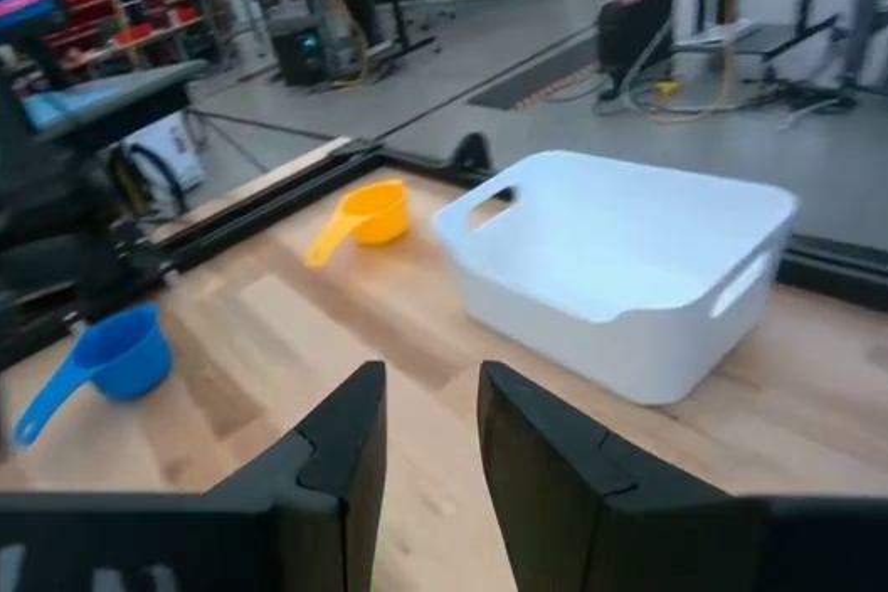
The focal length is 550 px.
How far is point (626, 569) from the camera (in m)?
0.052
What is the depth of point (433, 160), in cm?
66.9
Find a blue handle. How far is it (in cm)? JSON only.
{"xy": [69, 379], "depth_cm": 42.8}
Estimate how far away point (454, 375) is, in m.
0.386
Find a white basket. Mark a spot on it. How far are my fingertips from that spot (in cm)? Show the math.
Where the fingertips would meet: at (437, 388), depth ≈ 10.9 cm
White basket: at (616, 271), depth ≈ 43.3 cm
Forward = object depth - fingertip depth = 43.3 - 10.9 = 32.4 cm
Right of the fingertips ≈ 17.4 cm
Down from the fingertips ≈ -3.7 cm
Total distance = sqrt(forward^2 + right^2 + down^2) = sqrt(32.4^2 + 17.4^2 + (-3.7)^2) = 37.0 cm
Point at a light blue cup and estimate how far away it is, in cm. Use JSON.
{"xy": [118, 357], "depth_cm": 43.5}
